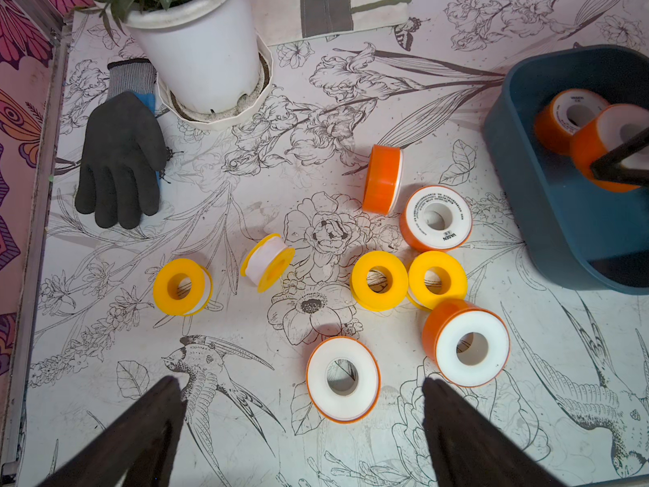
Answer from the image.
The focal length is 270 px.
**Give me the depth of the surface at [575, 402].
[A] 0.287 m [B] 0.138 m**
[A] 0.287 m

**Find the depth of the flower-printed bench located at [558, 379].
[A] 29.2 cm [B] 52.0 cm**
[A] 29.2 cm

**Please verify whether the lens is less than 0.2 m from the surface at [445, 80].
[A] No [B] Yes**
[A] No

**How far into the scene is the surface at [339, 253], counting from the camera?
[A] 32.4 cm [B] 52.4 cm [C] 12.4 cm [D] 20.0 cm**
[A] 32.4 cm

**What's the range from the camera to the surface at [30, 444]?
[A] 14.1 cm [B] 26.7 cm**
[B] 26.7 cm

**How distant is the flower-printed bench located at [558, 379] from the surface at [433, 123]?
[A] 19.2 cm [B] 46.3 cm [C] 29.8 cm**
[C] 29.8 cm

